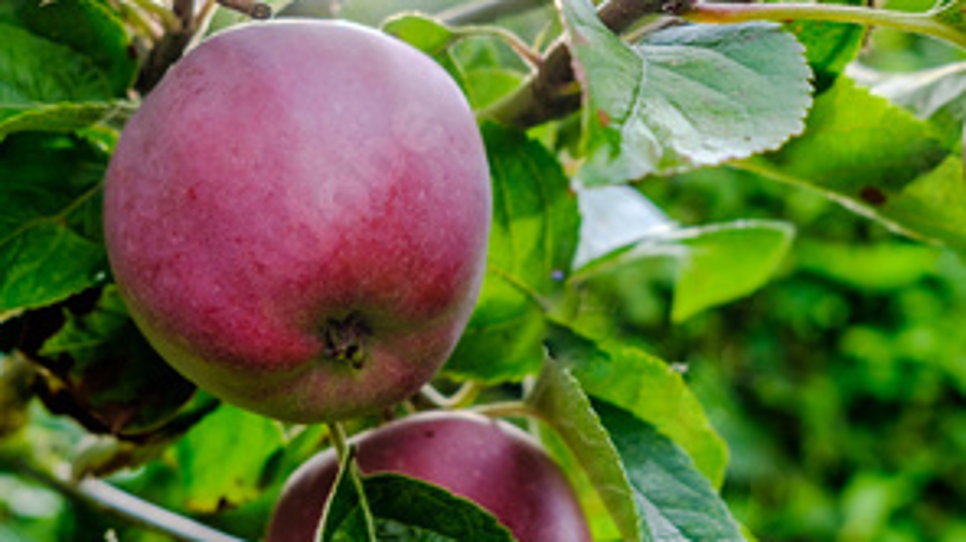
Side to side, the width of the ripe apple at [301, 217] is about 7.0 cm.
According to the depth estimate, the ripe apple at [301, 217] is 30.4 cm from the camera.
